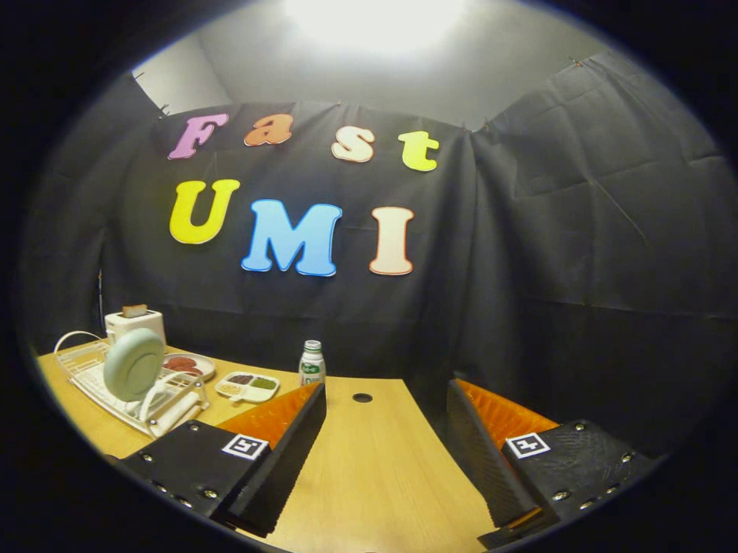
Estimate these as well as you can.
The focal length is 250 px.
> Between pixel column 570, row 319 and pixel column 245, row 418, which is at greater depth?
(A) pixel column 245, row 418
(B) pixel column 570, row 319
B
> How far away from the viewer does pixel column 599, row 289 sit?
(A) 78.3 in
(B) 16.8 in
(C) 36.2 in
B
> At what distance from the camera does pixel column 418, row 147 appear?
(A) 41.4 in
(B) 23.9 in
A
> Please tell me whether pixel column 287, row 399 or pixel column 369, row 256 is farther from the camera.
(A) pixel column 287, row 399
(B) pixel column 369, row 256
B
